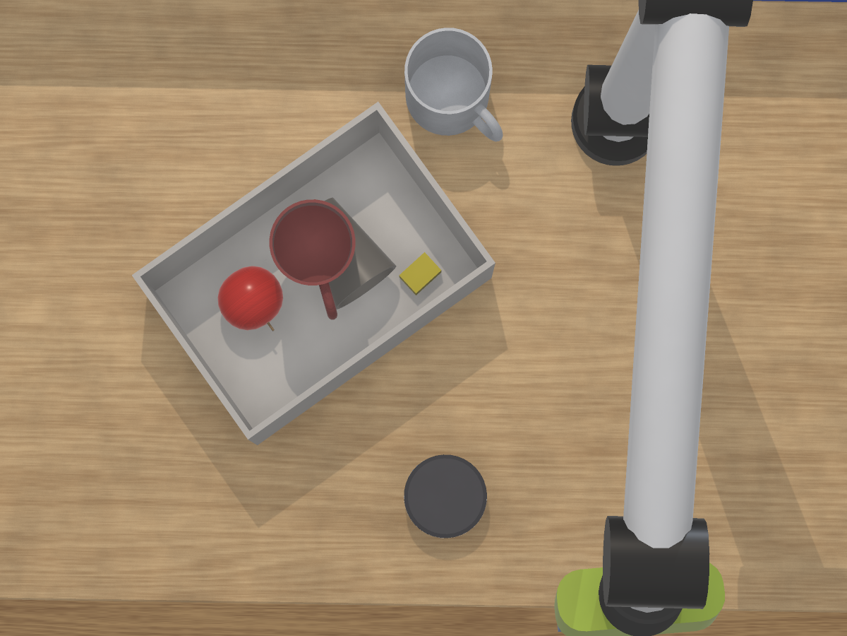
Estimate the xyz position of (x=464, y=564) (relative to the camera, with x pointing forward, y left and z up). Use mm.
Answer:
(2183, -42, -254)

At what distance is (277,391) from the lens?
2.20 m

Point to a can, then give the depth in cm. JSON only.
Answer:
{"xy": [445, 496], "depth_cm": 215.6}

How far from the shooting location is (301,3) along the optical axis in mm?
2246

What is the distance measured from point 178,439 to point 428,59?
0.48 metres

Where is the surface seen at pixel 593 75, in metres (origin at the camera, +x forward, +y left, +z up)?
(2.098, -0.169, 0.241)

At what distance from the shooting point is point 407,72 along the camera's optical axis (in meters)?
2.13

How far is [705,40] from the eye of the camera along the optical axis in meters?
1.56

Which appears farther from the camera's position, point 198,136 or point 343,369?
point 198,136

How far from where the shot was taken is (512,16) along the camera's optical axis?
88.38 inches

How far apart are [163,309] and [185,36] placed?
12.90 inches

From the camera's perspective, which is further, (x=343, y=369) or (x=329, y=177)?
(x=329, y=177)

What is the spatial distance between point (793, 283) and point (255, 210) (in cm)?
56.6

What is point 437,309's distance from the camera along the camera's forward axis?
214.0 centimetres

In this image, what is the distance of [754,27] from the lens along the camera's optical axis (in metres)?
2.24

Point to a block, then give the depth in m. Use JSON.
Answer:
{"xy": [420, 273], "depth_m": 2.194}

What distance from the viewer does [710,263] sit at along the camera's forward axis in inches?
63.70

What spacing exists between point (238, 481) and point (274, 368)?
0.403 feet
